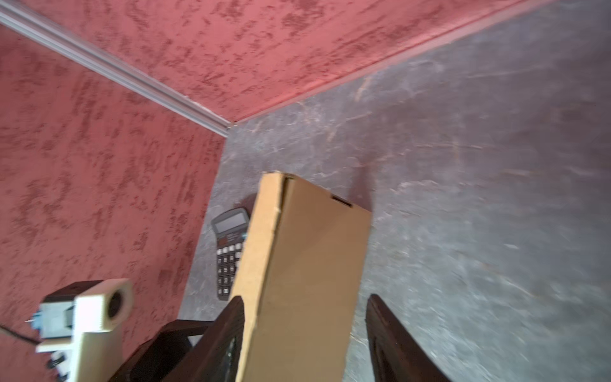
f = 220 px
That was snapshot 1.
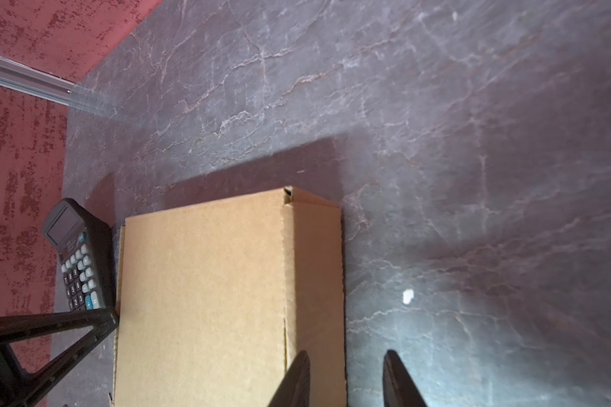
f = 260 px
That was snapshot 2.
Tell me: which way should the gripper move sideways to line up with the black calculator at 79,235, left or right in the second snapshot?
Left.
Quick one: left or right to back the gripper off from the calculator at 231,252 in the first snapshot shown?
Right.
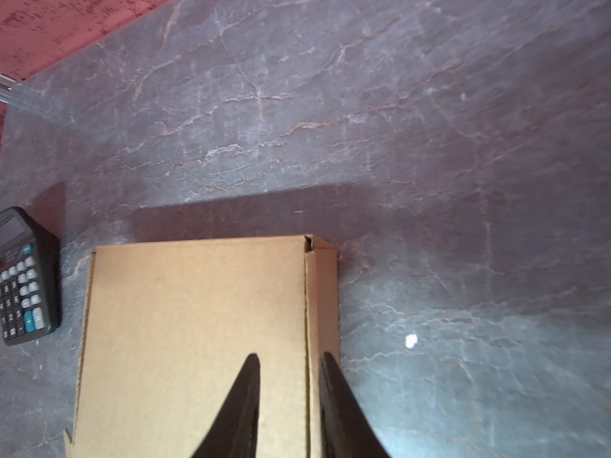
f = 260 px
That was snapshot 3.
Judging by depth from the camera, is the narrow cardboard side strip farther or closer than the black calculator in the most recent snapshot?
Closer.
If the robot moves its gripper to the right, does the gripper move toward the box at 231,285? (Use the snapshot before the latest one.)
No.
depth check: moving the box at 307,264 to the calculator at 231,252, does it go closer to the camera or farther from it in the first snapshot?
Farther.
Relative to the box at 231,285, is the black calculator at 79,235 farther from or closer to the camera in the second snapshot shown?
Farther.
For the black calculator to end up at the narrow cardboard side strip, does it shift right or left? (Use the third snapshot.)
Right.
